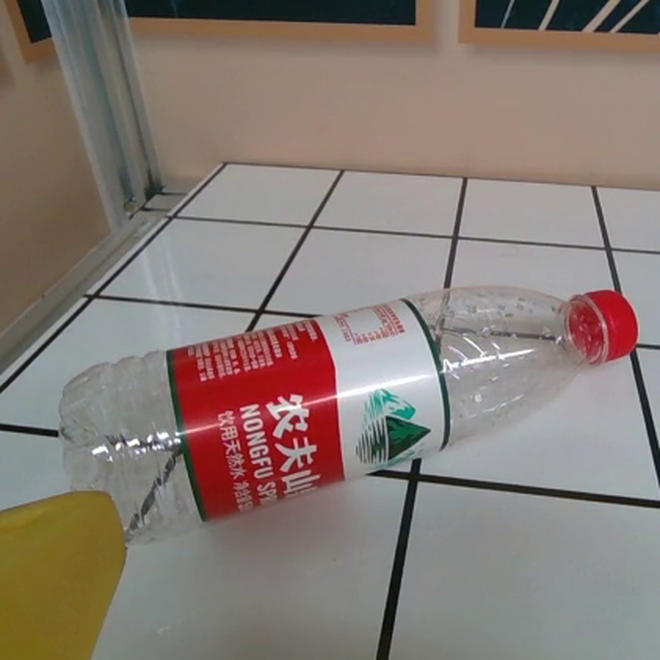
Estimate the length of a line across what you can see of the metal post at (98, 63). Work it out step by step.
Physical span: about 5.3 cm
Endpoints: (64, 74), (133, 53)
Span in the image = sqrt((133 - 64)^2 + (74 - 53)^2) = 72 px
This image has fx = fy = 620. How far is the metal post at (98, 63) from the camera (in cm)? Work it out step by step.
Distance from the camera = focal length * physical span / span in the image = 620 * 5.3 / 72 = 45.6 cm
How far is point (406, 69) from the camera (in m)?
0.458
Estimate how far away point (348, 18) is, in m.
0.443
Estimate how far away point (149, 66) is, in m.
0.478
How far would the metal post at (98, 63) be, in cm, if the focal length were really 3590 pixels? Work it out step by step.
Distance from the camera = focal length * physical span / span in the image = 3590 * 5.3 / 72 = 264.3 cm
